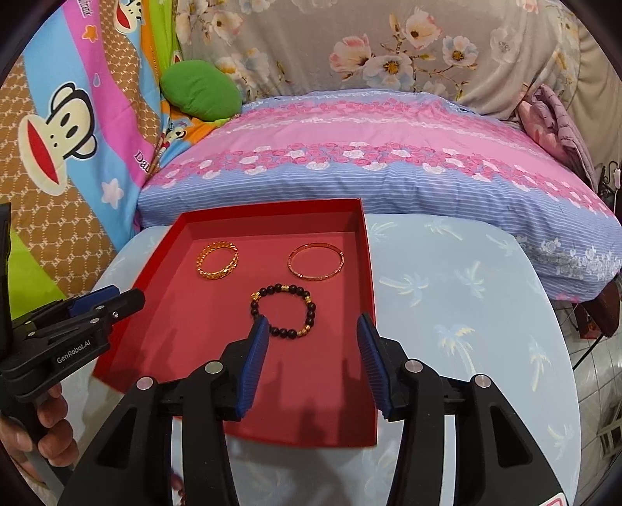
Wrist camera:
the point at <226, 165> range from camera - 41.4 cm.
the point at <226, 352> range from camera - 8.7 cm.
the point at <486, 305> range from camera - 19.7 cm.
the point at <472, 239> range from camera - 26.4 cm.
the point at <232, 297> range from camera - 24.6 cm.
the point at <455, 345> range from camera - 17.7 cm.
